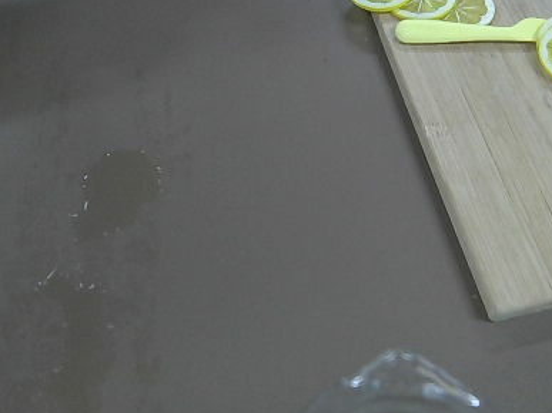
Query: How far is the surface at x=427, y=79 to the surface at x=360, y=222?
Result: about 13.3 centimetres
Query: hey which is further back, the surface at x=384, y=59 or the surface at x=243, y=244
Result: the surface at x=384, y=59
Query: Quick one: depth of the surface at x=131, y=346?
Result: about 43.2 centimetres
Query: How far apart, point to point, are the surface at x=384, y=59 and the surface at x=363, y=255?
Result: about 18.2 centimetres
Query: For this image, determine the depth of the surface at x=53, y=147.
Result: about 51.6 centimetres
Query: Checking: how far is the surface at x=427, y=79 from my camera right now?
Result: about 50.4 centimetres
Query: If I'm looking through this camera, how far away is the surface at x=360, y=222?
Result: about 46.4 centimetres
